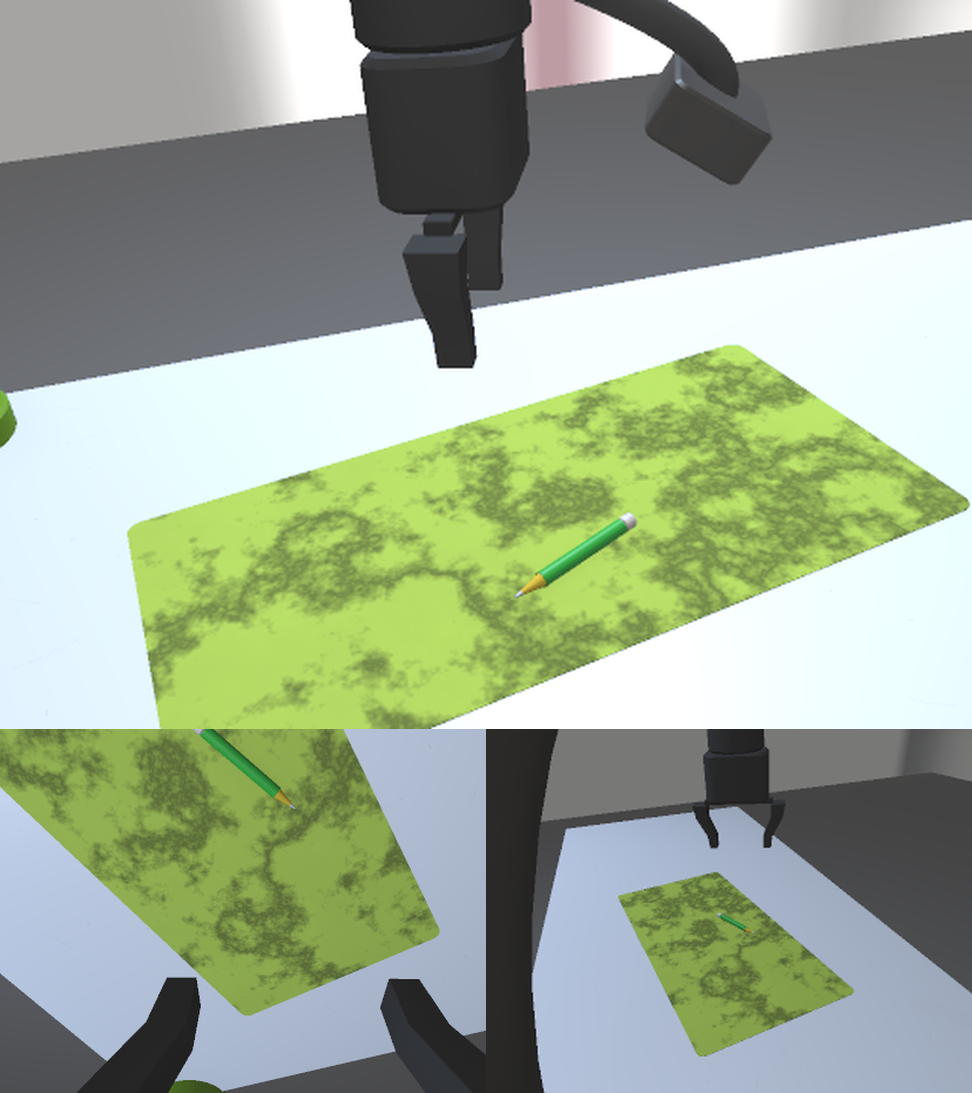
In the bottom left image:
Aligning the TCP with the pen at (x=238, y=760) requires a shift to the left.
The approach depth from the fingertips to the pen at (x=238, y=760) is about 15 centimeters.
